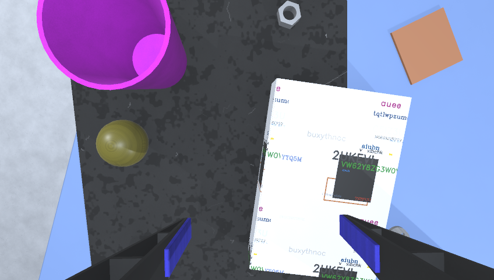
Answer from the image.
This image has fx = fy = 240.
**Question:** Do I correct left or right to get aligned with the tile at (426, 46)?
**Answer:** Right.

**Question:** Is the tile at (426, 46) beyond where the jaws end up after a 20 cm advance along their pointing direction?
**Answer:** no

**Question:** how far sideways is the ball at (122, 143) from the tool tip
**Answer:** It comes to 4.5 in left.

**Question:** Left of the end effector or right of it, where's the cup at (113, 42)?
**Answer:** Left, judging by the image.

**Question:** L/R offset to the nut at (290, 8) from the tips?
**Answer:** Just about 1.1 in right.

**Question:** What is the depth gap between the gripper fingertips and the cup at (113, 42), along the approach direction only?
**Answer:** I'd say 1.7 in.

